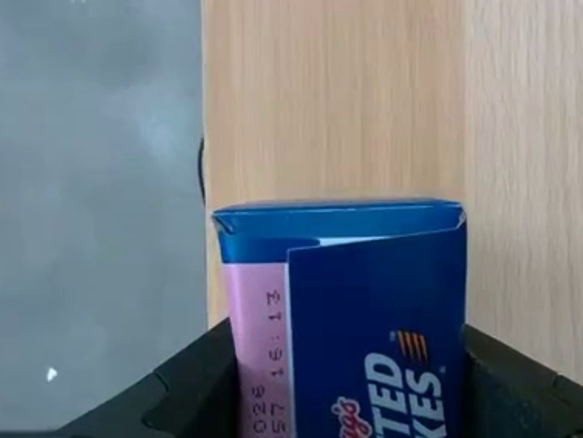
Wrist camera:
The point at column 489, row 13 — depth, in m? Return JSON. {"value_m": 0.180}
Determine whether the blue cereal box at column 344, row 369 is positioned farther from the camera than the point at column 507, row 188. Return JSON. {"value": false}
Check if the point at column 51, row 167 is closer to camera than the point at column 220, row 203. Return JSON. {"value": false}
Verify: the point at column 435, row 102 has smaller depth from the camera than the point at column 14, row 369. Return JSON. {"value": true}
